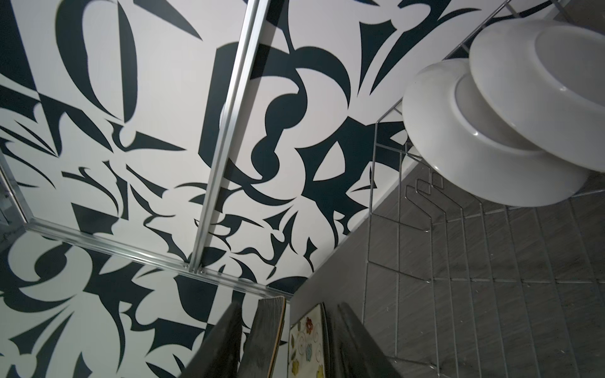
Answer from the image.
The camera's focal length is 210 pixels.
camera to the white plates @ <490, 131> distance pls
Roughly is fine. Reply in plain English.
The white plates @ <490, 131> has a depth from the camera of 21cm.

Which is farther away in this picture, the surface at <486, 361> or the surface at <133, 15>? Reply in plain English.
Of the surface at <486, 361> and the surface at <133, 15>, the camera is farther from the surface at <133, 15>.

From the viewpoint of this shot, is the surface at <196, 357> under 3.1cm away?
no

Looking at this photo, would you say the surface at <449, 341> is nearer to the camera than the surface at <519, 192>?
no

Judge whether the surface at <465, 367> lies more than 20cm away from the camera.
yes

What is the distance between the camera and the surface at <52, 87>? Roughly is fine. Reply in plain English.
In this image, the depth of the surface at <52, 87> is roughly 44cm.

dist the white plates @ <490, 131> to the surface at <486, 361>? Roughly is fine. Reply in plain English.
The real-world distance between the white plates @ <490, 131> and the surface at <486, 361> is approximately 25cm.

